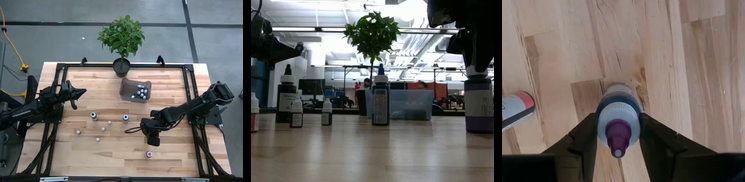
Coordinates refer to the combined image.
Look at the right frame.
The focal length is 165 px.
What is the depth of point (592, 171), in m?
0.084
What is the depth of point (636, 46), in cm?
18.0
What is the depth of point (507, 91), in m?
0.205
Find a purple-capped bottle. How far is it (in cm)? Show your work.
Position in the image: (616, 121)
Opposite edges: (598, 120), (638, 120)
Size in the image = 638 - 598 = 40 px
True size ~ 2.3 cm
Depth = focal length * true size / size in the image = 165 * 2.3 / 40 = 9.5 cm
